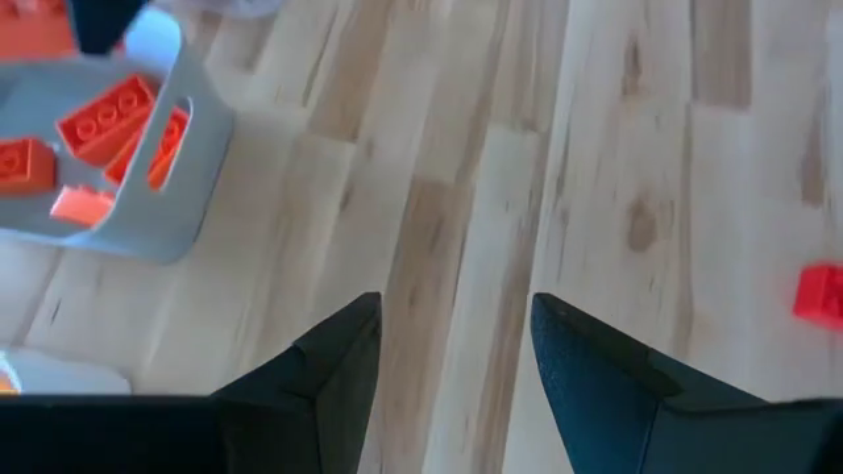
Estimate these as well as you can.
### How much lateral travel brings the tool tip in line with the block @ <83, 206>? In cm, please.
Just about 22.0 cm left.

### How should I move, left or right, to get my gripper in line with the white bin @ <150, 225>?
Confirmed: left.

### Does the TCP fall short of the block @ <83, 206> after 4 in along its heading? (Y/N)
Y.

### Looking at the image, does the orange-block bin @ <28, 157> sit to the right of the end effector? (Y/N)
N.

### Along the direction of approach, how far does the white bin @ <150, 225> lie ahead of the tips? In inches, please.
About 5.1 in.

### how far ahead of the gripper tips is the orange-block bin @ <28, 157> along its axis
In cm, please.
Around 19.1 cm forward.

